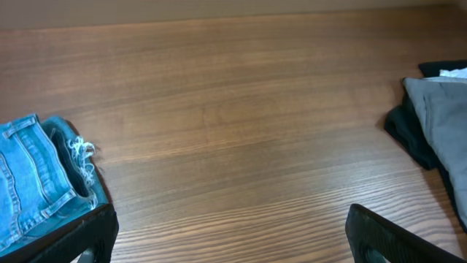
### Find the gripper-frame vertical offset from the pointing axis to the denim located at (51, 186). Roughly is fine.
down by 16 cm

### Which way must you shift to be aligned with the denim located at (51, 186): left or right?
left

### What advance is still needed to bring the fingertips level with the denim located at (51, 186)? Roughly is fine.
around 21 cm

